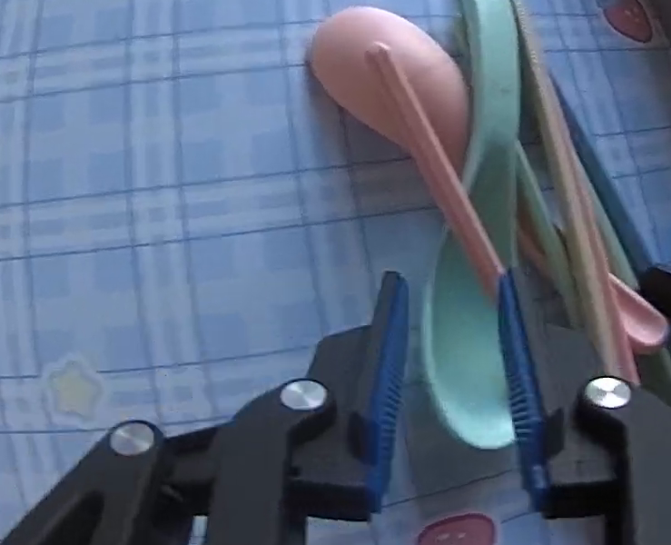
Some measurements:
1. How far is the point at (46, 44) from where the picture was taken, in cm? Return JSON.
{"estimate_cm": 16.1}
2. Range to the pink spoon at (385, 64), in cm? Return JSON.
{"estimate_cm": 14.6}
3. Estimate the camera's range to the point at (444, 103). Answer in cm. Return JSON.
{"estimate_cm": 15.2}
4. I'm checking: the point at (624, 316) further than 10 cm from the camera? Return JSON.
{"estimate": true}
5. Looking at this photo, what's the depth of the point at (655, 259), in cm? Return JSON.
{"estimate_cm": 17.7}
6. How far does the camera sit from the point at (181, 23), in cm? Return JSON.
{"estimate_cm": 16.8}
7. i need the depth for the point at (286, 117)
Answer in cm. Return JSON.
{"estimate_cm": 16.8}
8. what depth is the point at (418, 369) at
Answer in cm. Return JSON.
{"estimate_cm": 16.3}
